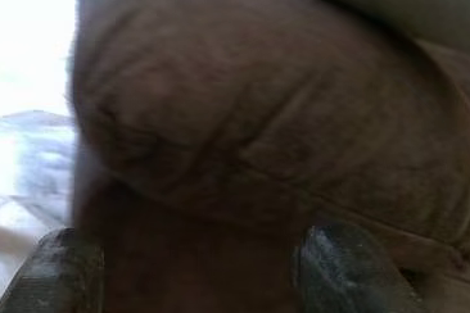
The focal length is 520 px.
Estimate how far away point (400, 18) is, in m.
0.25
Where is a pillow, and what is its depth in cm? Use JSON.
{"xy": [254, 107], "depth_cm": 22.8}
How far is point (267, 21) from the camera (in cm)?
24.1
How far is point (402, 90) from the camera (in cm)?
24.7
